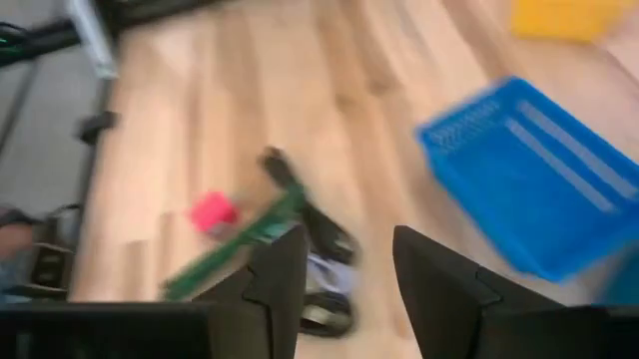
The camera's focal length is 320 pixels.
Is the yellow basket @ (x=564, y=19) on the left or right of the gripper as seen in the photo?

right

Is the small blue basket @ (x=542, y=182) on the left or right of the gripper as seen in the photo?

right

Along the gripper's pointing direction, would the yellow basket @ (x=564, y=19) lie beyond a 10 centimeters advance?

yes

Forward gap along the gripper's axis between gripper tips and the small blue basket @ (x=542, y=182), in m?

0.185 meters

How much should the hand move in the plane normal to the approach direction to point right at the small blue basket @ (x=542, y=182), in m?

0.197 meters to the right, 0.050 meters down

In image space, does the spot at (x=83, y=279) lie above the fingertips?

no

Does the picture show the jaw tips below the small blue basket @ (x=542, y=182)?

yes

